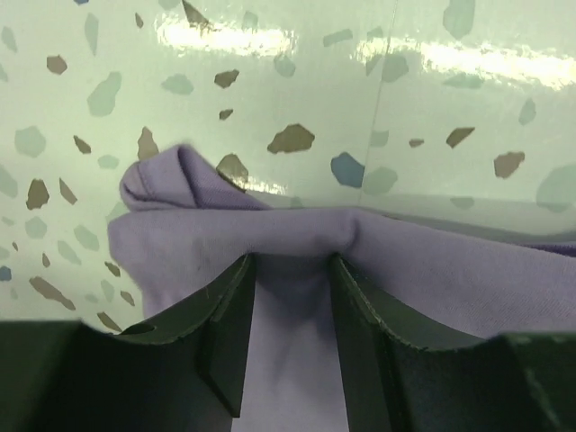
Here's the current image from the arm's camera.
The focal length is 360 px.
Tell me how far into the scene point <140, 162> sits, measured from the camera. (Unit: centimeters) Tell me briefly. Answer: I'd say 16.0 cm.
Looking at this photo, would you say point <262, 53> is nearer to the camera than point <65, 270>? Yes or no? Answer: yes
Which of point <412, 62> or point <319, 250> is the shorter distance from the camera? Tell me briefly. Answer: Point <412, 62> is in front.
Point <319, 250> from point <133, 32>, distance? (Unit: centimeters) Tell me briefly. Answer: 11.7 cm
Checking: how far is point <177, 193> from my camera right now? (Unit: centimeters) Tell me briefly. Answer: 15.9 cm or so.
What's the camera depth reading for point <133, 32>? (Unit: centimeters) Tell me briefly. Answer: Approximately 14.2 cm.
